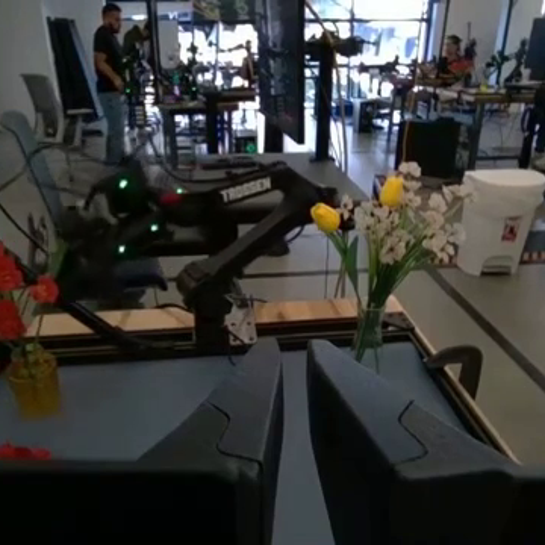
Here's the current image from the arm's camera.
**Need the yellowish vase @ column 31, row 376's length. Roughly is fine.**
That's around 10 cm.

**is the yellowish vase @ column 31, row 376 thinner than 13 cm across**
Yes.

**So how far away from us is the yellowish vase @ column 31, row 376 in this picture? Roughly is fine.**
That's 72 cm.

